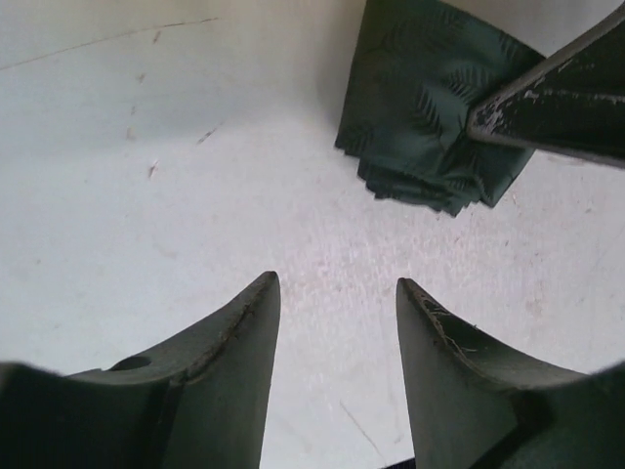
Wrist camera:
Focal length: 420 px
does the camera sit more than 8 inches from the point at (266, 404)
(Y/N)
N
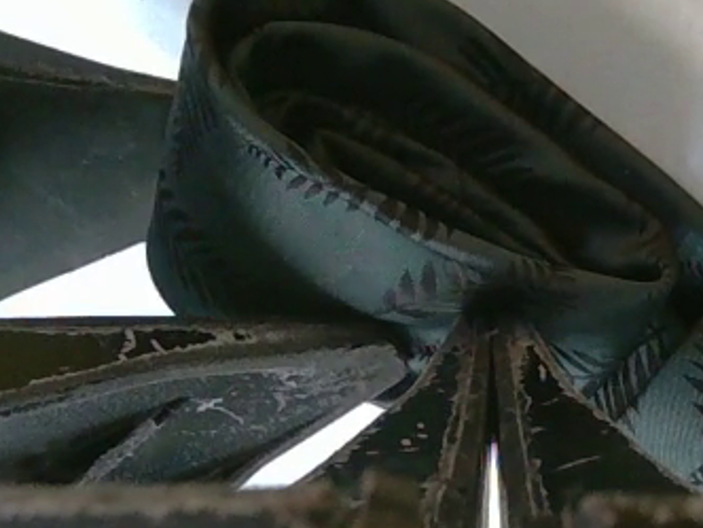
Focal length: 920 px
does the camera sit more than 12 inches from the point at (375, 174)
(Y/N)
N
